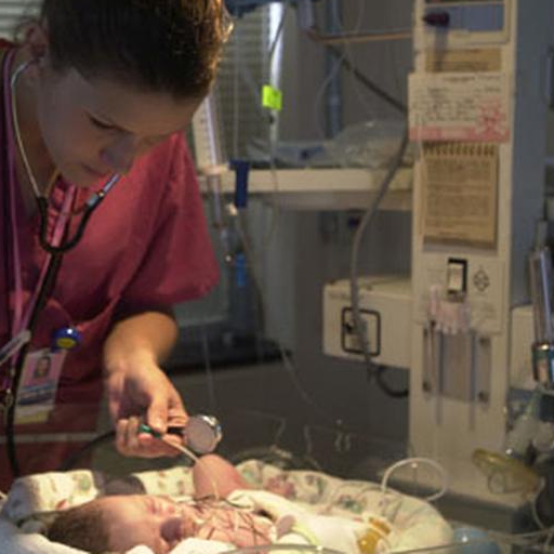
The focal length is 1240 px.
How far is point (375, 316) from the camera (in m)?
2.344
